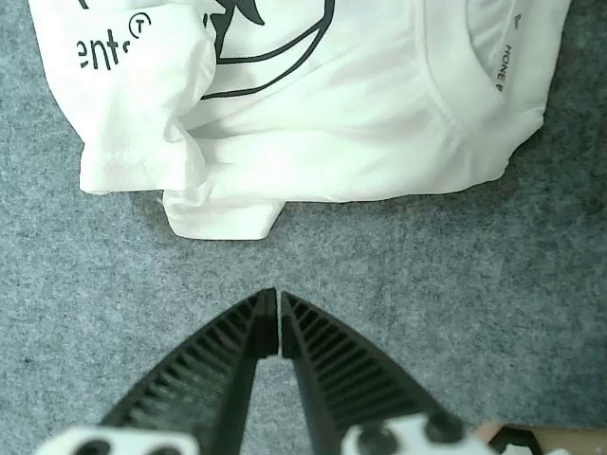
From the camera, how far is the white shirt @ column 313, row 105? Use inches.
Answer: It's about 7.7 inches away.
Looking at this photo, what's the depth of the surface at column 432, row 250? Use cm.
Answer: The camera is 20.4 centimeters from the surface at column 432, row 250.
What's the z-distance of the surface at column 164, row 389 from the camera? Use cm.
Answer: Close to 8.9 centimeters.
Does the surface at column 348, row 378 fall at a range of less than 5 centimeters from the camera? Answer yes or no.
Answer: No
